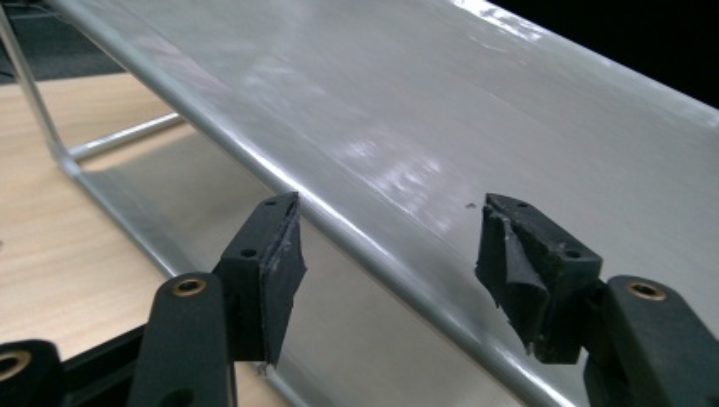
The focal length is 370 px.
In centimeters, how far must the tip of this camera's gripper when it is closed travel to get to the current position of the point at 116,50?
16.5

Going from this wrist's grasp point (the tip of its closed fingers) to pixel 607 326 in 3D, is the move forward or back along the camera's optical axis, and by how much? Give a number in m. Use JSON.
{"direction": "back", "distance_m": 0.046}

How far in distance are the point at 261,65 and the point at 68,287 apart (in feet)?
0.70

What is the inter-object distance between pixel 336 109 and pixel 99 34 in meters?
0.12

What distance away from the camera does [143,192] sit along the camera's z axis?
1.090 feet

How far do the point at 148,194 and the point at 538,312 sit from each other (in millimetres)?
345

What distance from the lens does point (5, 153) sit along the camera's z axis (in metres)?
0.33

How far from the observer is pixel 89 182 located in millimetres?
326

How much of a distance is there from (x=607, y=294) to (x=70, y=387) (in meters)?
0.09

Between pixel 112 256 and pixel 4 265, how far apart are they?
0.222 ft

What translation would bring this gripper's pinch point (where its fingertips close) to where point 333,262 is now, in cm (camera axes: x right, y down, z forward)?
(-3.3, 4.9, 21.5)

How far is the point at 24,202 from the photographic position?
0.30m

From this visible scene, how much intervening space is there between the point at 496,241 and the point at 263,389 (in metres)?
0.22

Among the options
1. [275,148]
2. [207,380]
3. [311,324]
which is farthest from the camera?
[311,324]

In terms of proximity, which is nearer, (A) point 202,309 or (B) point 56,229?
(A) point 202,309

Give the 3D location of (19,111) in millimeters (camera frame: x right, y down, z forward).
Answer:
(-340, -93, 366)

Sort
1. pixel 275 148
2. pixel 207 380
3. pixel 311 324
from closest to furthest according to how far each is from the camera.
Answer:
pixel 207 380 → pixel 275 148 → pixel 311 324

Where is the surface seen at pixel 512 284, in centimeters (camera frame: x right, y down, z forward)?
(3.4, 1.8, 8.1)

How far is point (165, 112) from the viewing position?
1.349ft

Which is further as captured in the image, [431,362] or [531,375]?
[431,362]

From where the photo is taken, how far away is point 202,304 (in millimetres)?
63

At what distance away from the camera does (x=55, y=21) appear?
1614 millimetres

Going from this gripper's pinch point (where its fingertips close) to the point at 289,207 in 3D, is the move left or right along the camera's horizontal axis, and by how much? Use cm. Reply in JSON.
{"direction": "left", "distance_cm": 2.8}

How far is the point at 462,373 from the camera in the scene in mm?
284

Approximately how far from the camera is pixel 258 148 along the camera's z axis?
5.76 inches

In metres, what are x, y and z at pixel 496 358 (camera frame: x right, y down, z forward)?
(0.034, 0.039, 0.092)

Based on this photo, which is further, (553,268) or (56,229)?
(56,229)
